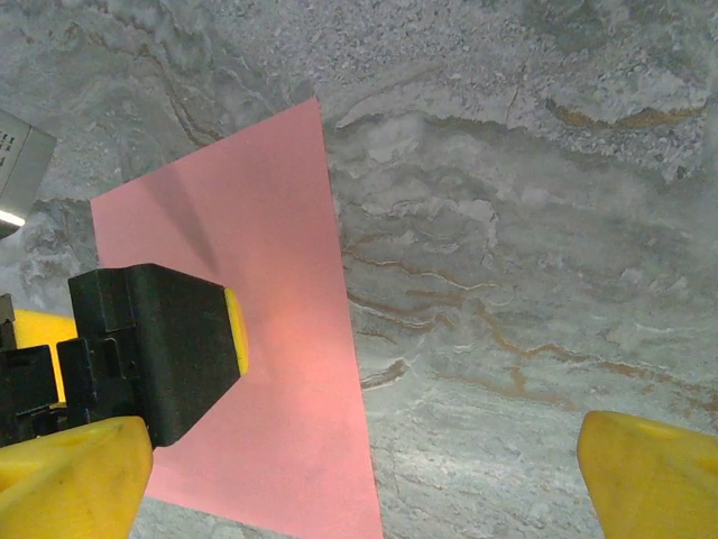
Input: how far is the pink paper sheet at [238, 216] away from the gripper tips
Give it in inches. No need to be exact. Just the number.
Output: 6
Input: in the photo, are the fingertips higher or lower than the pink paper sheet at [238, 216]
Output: lower
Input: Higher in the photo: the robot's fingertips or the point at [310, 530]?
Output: the robot's fingertips
